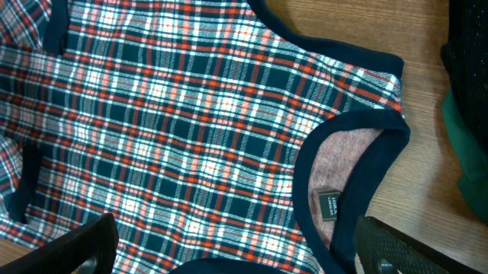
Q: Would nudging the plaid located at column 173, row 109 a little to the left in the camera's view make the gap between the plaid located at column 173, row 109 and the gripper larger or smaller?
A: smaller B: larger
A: B
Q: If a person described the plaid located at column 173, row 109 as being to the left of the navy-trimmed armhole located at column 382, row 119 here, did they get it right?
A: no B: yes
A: B
